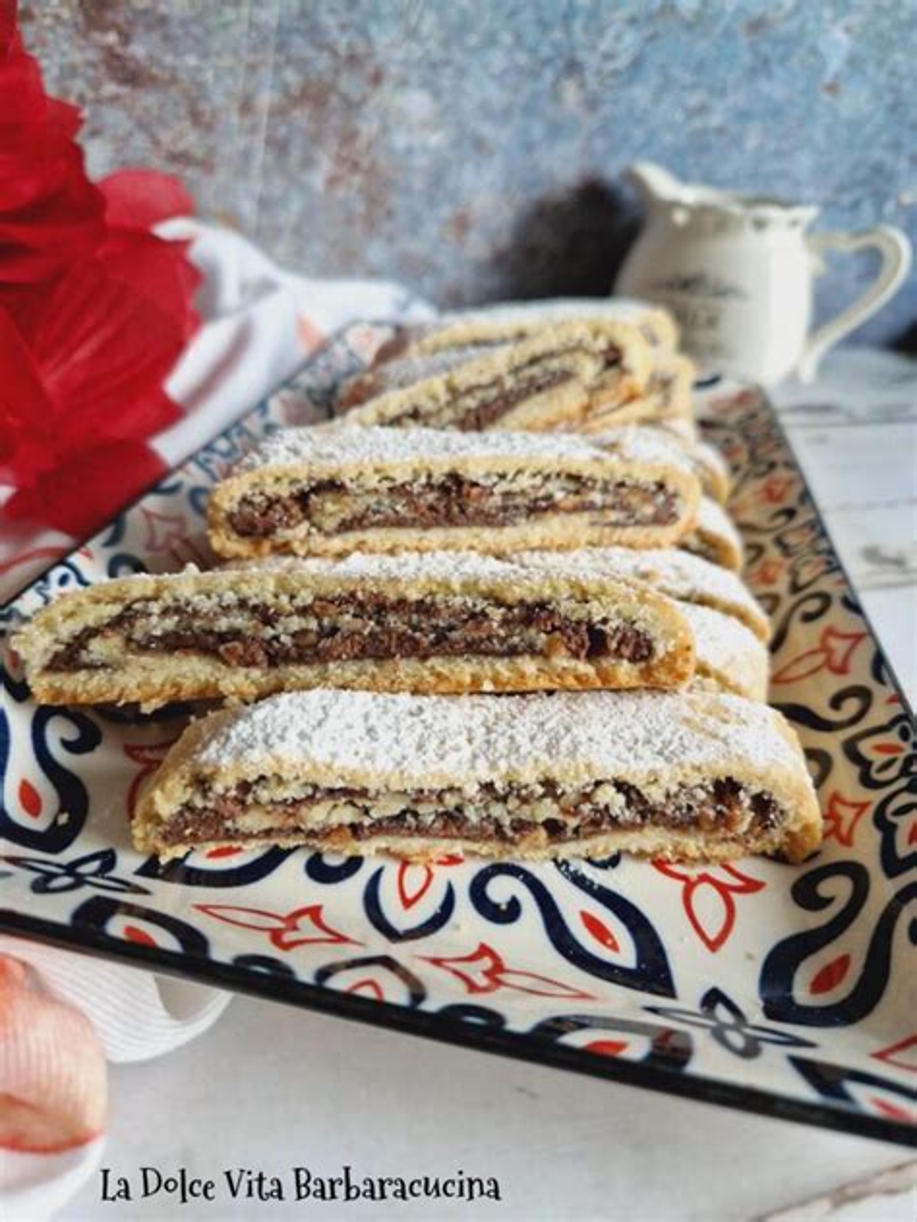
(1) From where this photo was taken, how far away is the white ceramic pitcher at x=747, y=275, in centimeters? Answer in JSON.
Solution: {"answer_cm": 69.5}
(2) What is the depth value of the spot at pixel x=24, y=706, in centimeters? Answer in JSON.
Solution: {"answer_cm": 45.7}
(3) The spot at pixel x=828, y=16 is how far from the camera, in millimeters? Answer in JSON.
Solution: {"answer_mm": 708}
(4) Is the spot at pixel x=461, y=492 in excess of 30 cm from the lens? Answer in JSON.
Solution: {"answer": true}
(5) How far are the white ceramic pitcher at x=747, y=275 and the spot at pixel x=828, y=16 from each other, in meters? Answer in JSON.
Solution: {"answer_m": 0.104}
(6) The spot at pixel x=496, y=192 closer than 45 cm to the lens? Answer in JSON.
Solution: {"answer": false}
